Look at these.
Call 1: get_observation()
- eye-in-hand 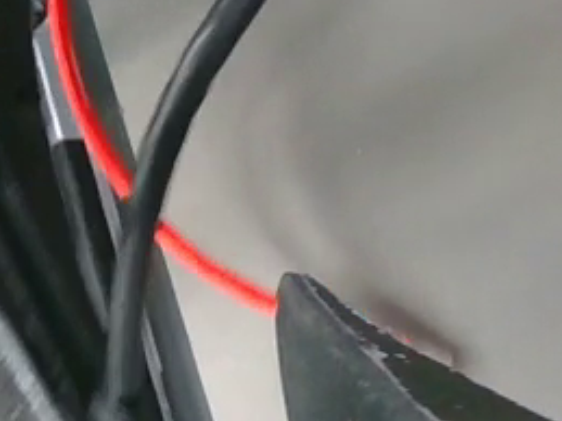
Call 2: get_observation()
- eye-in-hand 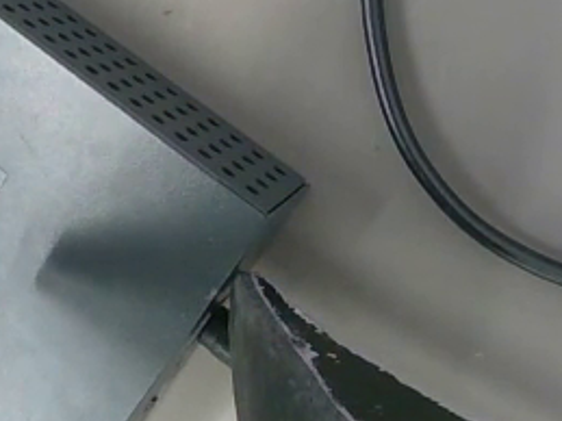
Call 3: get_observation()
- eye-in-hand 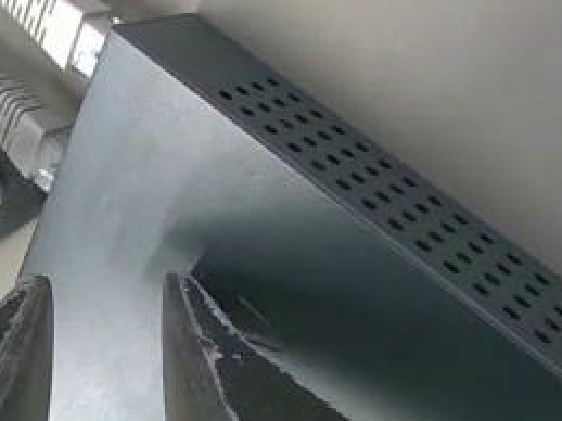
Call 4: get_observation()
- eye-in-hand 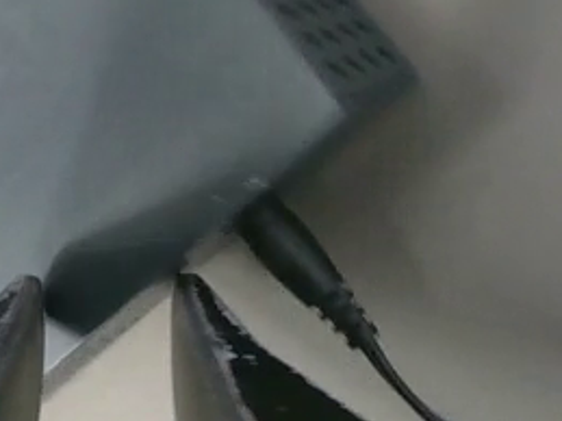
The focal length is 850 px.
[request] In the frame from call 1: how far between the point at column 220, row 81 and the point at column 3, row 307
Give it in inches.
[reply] 6.3 inches
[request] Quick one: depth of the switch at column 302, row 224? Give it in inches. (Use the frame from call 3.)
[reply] 5.2 inches
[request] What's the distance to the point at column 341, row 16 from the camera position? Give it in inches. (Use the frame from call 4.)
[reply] 4.7 inches
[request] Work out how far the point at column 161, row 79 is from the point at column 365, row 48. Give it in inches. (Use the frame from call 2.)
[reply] 1.5 inches
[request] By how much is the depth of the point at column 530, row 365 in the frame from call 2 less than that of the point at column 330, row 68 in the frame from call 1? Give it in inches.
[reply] 4.6 inches
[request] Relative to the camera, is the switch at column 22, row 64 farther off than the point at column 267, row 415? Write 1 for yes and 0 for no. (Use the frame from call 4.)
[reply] 1
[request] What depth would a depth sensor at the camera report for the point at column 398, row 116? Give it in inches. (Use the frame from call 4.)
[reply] 5.1 inches
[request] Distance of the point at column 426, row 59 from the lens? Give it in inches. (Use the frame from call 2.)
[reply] 5.7 inches
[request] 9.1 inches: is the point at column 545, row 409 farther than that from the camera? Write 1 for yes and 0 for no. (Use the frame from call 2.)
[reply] 0
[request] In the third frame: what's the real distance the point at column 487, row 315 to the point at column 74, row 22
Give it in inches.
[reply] 3.5 inches
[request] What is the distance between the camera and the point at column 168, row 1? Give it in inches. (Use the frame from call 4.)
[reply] 4.4 inches
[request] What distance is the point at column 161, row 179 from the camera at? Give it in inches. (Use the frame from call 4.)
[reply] 4.8 inches
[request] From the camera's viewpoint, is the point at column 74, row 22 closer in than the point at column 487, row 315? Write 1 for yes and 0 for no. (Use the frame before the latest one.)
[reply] 0
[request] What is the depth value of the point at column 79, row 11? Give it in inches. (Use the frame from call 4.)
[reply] 4.8 inches
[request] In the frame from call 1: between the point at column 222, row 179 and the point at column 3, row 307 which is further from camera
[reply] the point at column 222, row 179
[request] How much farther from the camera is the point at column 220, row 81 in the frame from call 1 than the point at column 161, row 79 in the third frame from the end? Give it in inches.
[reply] 5.7 inches
